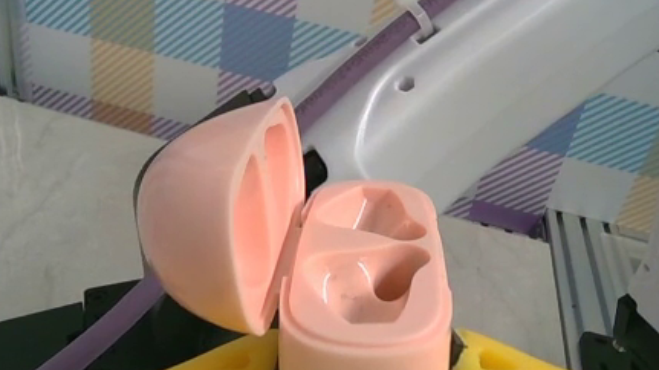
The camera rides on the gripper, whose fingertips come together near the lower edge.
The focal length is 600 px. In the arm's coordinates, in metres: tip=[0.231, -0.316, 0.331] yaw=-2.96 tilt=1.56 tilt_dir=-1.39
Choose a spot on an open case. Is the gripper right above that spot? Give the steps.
Open case: pixel (366, 308)
Spot straight below the gripper: (364, 368)
Gap right in the image ≈ -0.003 m
Gap up in the image ≈ -0.009 m (as if seen from straight overhead; perspective puts the point's pixel above the landing spot)
Image right, in the arm's axes = (cos(yaw), sin(yaw)) = (cos(-2.96), sin(-2.96)) = (-0.984, -0.181)
Image up, in the arm's axes = (-sin(yaw), cos(yaw)) = (0.181, -0.984)
Move = gap right · image right + gap up · image up = -0.003 · (-0.984, -0.181) + (-0.009) · (0.181, -0.984) = (0.001, 0.009) m
Goal = tip + move = (0.231, -0.316) + (0.001, 0.009) = (0.232, -0.307) m
Distance to move = √(0.001² + 0.009²) = 0.009 m
Lined up (within 0.02 m)? 0.009 < 0.02, so yes
